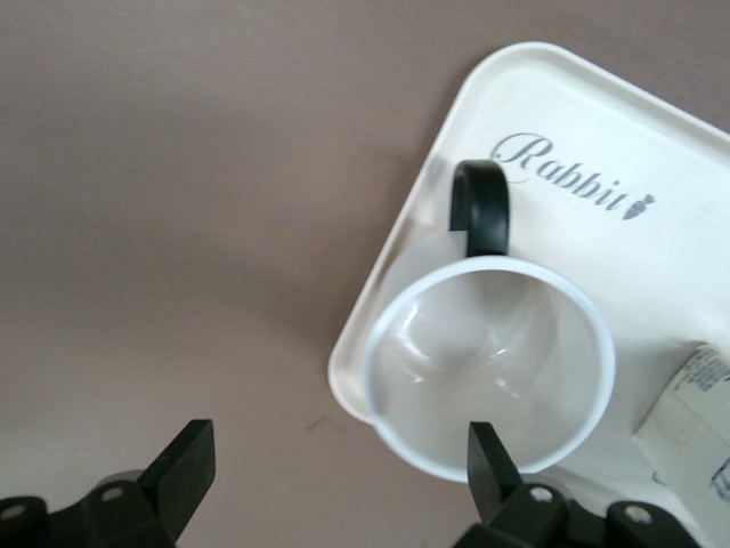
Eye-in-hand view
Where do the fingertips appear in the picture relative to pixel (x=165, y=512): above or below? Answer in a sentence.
The fingertips appear above pixel (x=165, y=512) in the picture.
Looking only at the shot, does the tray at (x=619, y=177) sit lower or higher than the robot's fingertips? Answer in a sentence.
The tray at (x=619, y=177) is higher in the shot.
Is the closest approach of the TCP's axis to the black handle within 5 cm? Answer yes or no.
No
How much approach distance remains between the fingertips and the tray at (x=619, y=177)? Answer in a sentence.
Along the tool axis, the tray sits beyond the tool tip by 7.0 cm.
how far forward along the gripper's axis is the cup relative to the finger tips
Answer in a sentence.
Looking down the gripper's axis, the fingertips are behind the cup by 8.9 cm.
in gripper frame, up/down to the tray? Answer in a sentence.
In the eye-in-hand camera, the up/down gap between the gripper's aim and the tray is 10.8 cm up.
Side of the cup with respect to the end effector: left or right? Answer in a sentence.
From the hand's current position, the cup is to the right.
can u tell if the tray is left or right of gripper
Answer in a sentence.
Relative to my fingers, the tray is on my right.
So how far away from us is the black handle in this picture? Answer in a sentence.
The z-distance from the camera to the black handle is 16.1 cm.
